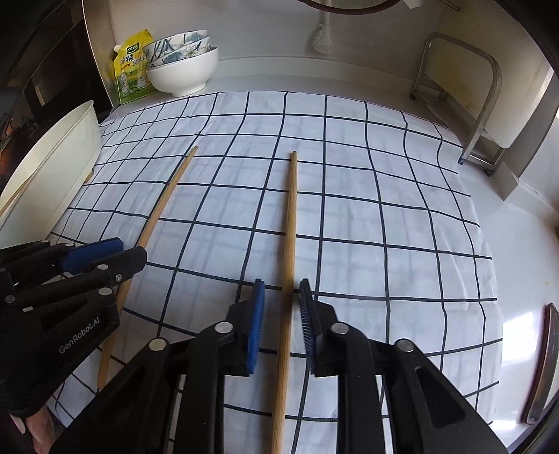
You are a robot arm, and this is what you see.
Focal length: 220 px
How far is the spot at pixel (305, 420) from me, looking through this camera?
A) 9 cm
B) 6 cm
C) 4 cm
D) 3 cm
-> A)
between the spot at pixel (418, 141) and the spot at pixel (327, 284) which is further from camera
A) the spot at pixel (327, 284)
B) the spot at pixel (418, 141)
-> B)
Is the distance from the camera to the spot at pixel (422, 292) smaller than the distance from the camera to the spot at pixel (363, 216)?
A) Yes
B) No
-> A)
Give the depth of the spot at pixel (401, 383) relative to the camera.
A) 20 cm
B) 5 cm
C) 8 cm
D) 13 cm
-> B)
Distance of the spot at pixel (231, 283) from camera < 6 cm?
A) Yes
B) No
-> B)
